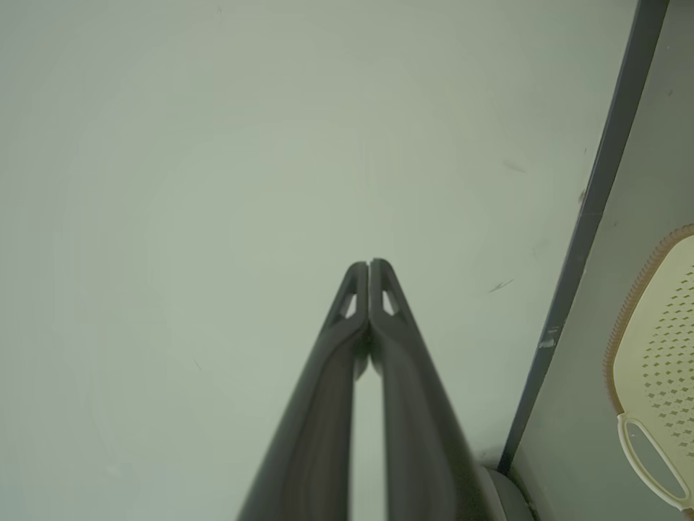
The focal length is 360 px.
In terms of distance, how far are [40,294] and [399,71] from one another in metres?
0.625

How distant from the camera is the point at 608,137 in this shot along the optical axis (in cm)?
56.6

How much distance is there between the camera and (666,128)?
0.466 meters

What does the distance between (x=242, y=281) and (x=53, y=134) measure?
12.41 inches

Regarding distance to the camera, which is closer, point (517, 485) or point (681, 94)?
point (681, 94)

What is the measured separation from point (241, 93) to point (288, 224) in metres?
0.193

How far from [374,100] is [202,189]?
0.896 ft

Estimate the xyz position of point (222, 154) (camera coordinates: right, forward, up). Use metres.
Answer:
(-0.171, 0.489, 0.146)

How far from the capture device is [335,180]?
1.772ft

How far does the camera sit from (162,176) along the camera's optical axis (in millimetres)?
490

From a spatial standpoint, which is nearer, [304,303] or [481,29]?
[481,29]

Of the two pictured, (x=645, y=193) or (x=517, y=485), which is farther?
(x=517, y=485)

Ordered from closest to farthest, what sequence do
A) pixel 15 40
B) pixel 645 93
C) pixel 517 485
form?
pixel 15 40, pixel 645 93, pixel 517 485

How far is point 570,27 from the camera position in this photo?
468 mm

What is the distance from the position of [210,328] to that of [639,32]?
2.634 feet

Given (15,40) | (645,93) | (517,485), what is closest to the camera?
(15,40)

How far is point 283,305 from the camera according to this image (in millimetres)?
624

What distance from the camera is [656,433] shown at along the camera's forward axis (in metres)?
0.402

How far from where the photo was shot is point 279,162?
20.07 inches

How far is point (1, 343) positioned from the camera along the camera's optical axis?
22.30 inches

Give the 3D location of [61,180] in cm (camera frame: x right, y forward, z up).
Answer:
(-38.3, 47.1, 10.7)

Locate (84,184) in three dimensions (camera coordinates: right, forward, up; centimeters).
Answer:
(-35.7, 47.9, 10.3)

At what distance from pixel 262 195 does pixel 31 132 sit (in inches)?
11.58
